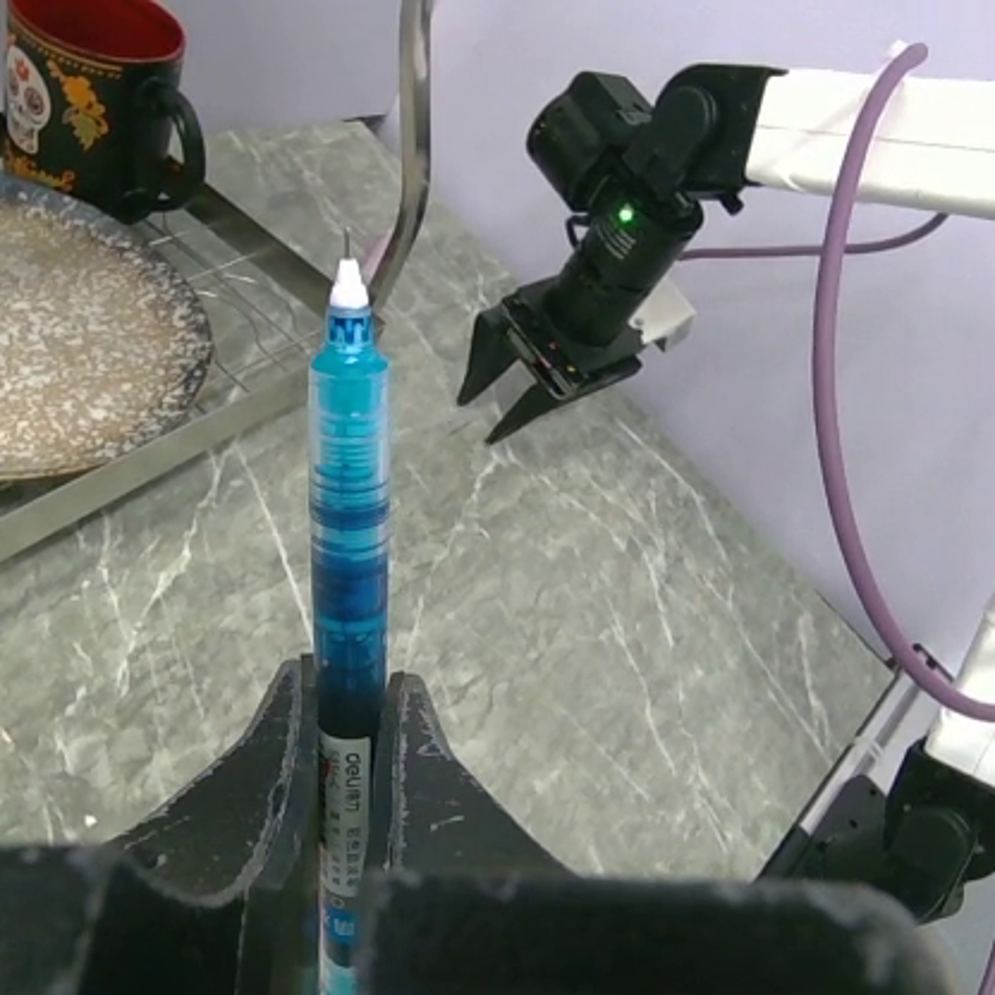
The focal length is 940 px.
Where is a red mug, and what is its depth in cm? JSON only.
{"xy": [96, 106], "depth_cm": 54.7}
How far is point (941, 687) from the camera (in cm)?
47.0
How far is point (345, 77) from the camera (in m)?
0.861
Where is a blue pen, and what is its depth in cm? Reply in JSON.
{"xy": [350, 371], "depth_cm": 10.4}
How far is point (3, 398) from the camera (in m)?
0.477
